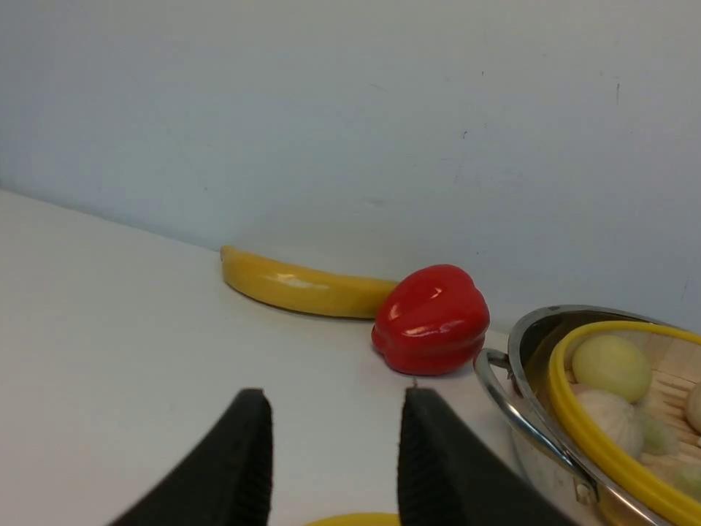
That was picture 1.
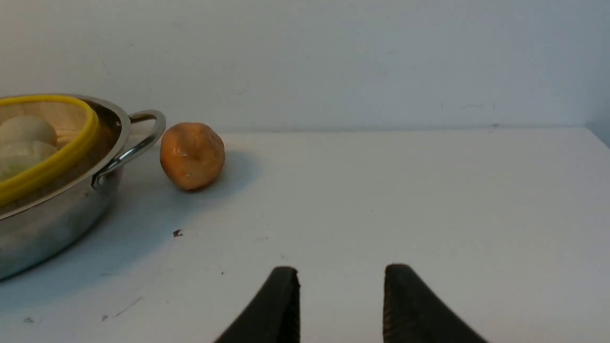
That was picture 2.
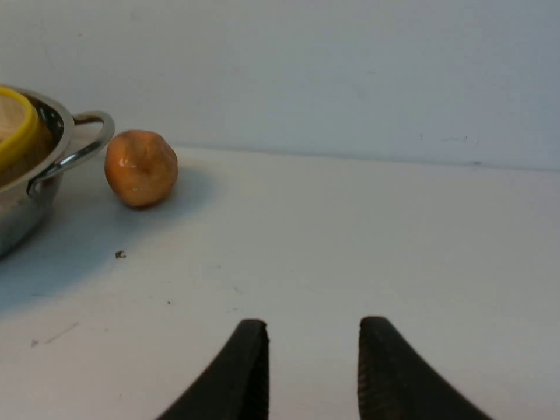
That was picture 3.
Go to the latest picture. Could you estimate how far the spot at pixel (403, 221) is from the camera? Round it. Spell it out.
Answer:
Forty-seven centimetres
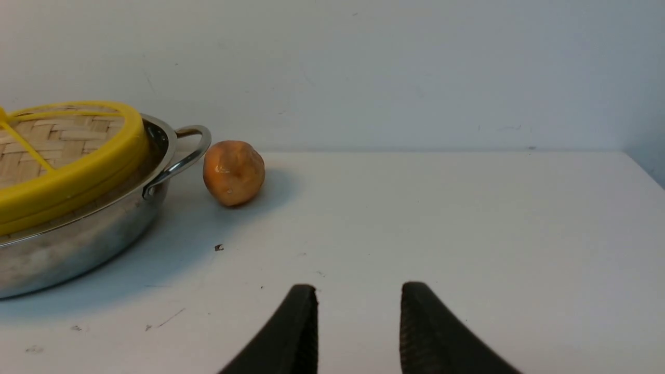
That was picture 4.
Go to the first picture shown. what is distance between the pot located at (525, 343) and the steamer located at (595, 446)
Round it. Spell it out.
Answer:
Nine centimetres
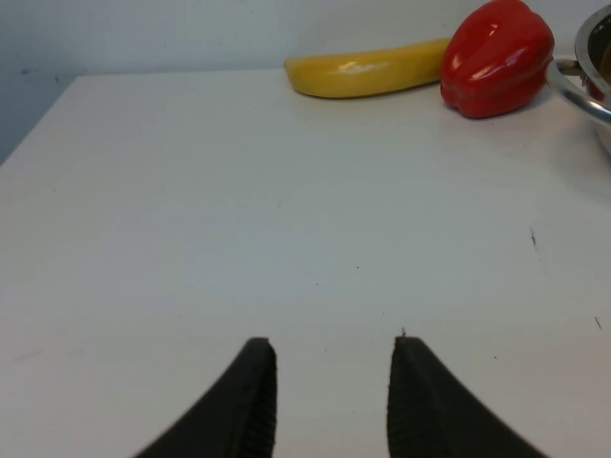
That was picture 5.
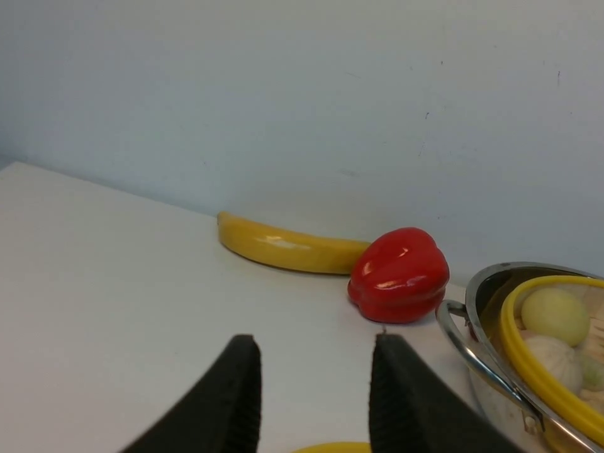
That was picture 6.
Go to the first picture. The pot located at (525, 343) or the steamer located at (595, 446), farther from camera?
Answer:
The pot
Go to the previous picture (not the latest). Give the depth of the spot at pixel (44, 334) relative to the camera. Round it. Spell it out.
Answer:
Thirty-two centimetres
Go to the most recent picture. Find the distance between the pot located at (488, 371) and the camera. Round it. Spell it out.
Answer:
Thirty-six centimetres
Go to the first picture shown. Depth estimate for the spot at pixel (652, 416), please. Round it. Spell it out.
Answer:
Forty-five centimetres
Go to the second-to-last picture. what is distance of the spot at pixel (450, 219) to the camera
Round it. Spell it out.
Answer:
Thirty-eight centimetres
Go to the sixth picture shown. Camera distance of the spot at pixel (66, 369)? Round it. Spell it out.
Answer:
Thirty-five centimetres
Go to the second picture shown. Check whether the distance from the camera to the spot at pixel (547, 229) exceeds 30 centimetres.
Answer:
Yes
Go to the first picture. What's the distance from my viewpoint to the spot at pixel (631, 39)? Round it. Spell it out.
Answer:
Fifty centimetres
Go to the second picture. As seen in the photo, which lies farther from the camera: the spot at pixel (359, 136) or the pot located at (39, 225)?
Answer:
The spot at pixel (359, 136)
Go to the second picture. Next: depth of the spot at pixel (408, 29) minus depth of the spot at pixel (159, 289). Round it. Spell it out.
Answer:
Fourteen centimetres
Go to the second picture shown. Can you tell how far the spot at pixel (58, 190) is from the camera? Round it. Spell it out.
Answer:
Thirty-seven centimetres
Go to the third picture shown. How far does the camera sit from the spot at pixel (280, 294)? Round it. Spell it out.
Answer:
Thirty-nine centimetres
